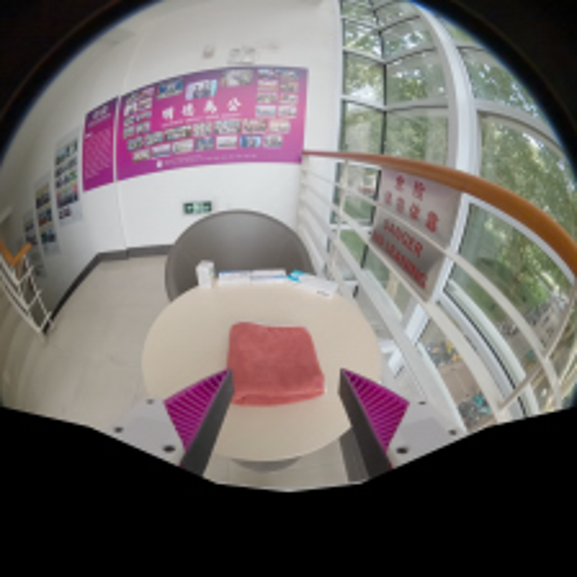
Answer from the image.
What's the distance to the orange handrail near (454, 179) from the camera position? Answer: 33.9 cm
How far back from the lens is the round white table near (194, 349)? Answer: 48.5 cm
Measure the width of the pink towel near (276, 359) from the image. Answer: 18.0 cm
